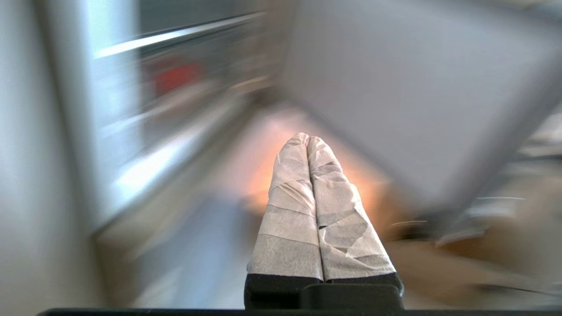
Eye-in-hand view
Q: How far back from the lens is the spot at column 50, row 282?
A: 32.4 cm
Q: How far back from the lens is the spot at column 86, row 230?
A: 34.6 cm
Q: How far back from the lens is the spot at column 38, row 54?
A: 22.1 cm
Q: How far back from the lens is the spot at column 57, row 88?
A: 24.1 cm
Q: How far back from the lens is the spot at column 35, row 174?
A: 26.1 cm
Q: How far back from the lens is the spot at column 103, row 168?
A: 33.3 cm
